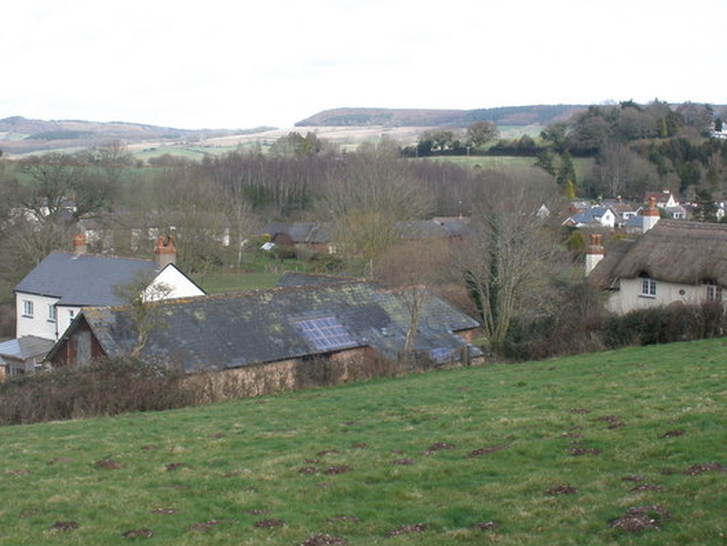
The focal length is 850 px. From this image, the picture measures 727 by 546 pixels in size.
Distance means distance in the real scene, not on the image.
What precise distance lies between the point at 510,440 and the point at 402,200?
54413mm

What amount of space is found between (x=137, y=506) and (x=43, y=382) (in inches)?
510

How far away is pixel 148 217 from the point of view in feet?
199

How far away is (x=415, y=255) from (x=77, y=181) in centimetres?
3164

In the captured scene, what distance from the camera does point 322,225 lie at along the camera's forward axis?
2952 inches

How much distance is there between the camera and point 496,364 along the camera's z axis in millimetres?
28377

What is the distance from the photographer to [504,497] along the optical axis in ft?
35.6

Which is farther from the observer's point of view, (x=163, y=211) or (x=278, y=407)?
(x=163, y=211)

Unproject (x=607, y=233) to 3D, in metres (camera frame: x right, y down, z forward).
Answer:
(20.10, -3.23, 69.70)

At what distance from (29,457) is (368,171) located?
62.2 meters

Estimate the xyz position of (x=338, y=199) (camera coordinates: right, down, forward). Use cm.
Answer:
(-204, -593, 6893)

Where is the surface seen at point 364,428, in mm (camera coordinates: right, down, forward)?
(14, 2989, 16370)

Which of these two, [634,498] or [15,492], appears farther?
[15,492]

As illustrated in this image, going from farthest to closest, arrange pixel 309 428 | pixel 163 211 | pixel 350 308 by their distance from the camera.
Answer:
pixel 163 211
pixel 350 308
pixel 309 428

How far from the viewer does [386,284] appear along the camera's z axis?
34987mm

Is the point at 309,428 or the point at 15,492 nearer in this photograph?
the point at 15,492

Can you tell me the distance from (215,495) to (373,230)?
1852 inches

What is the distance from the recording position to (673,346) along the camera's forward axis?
25635mm

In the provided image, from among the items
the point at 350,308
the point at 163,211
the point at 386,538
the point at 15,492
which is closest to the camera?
the point at 386,538

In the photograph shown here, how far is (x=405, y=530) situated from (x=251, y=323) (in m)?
20.8

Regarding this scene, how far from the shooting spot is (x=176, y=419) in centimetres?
1922

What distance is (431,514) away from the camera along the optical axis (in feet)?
34.2

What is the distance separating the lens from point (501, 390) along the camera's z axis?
65.0 ft
